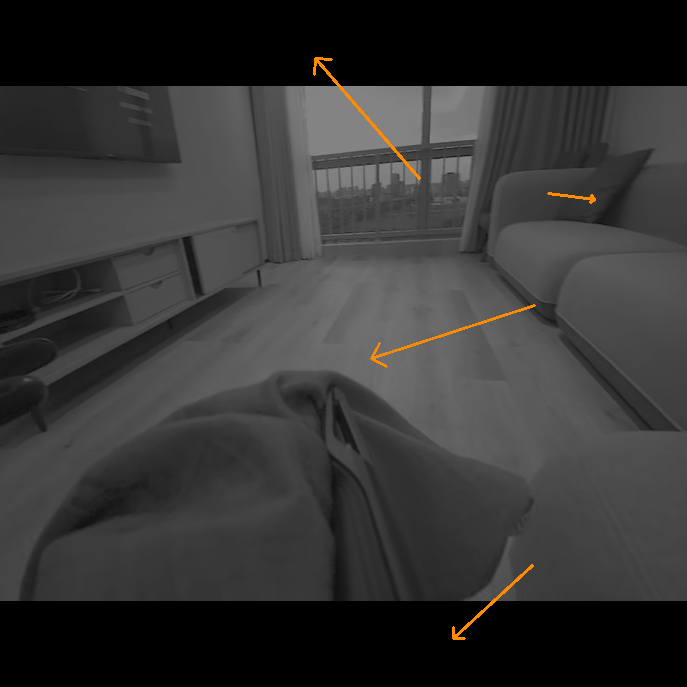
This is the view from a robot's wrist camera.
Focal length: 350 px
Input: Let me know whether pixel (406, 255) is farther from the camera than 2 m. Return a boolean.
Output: True
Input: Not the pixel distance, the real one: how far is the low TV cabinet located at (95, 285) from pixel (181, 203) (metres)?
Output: ~1.15 m.
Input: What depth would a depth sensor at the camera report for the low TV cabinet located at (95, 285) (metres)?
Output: ~1.43 m.
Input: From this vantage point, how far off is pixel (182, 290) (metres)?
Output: ~1.82 m.
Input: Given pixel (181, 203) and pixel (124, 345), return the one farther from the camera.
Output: Pixel (181, 203).
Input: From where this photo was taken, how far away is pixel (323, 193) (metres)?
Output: ~3.95 m.
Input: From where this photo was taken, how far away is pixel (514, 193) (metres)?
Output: ~2.65 m.
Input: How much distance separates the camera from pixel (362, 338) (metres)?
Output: ~1.74 m.
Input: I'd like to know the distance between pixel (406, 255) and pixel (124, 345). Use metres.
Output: ~2.77 m.
